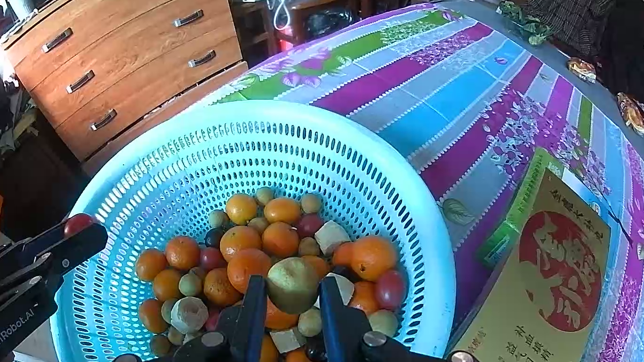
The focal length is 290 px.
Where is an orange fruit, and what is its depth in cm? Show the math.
Position in the image: (250, 262)
Endpoints: (230, 281), (265, 254)
Apparent size = √((265 − 230)² + (281 − 254)²) = 44 px
Real size ≈ 4.0 cm
Depth = focal length × real size / apparent size = 290 × 4.0 / 44 = 26.4 cm
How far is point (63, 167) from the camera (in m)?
0.732
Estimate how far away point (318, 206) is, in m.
0.315
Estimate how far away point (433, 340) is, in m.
0.156
